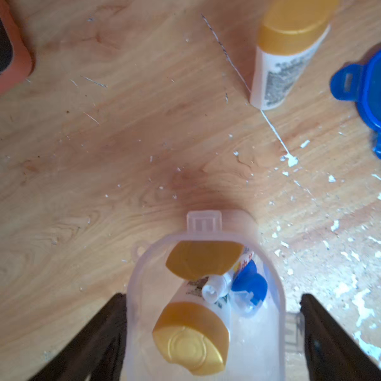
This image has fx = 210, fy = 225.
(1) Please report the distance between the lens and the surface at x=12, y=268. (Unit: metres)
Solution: 0.280 metres
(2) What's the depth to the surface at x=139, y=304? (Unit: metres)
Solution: 0.112 metres
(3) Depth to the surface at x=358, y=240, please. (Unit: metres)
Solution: 0.198 metres
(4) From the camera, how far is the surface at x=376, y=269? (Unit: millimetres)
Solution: 195 millimetres
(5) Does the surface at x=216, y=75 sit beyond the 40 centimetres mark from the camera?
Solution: nope
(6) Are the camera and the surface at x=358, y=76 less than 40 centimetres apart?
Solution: yep
